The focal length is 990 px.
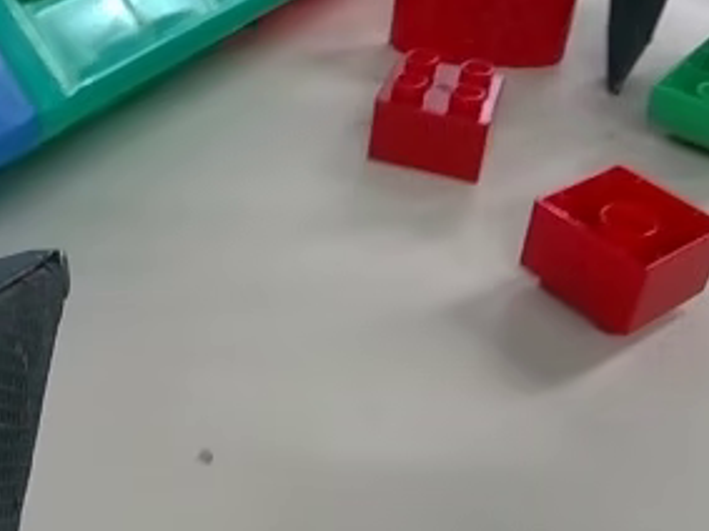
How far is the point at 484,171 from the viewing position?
10.60 inches

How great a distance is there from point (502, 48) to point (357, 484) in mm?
189

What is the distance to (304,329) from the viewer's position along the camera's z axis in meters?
0.210

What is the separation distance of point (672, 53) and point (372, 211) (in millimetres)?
157

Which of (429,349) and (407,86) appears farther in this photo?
(407,86)

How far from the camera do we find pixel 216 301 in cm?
21.5

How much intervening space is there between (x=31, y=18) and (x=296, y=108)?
9.1cm

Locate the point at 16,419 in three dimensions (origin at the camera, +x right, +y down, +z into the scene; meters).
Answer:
(-0.030, 0.014, 0.086)

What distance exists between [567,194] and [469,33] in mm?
113

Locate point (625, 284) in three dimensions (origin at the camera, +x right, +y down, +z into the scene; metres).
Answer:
(0.056, 0.004, 0.207)

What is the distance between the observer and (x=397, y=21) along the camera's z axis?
32.6cm

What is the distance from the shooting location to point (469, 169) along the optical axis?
262mm

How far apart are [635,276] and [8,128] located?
13.4 centimetres

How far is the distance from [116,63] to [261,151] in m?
0.049

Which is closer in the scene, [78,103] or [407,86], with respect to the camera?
[78,103]

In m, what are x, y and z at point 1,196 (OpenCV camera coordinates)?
(-0.087, -0.017, 0.239)

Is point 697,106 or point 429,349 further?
point 697,106

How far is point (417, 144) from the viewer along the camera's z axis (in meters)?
0.262

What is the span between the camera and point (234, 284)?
22.0cm

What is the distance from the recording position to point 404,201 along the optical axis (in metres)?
0.254

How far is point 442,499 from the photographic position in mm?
175
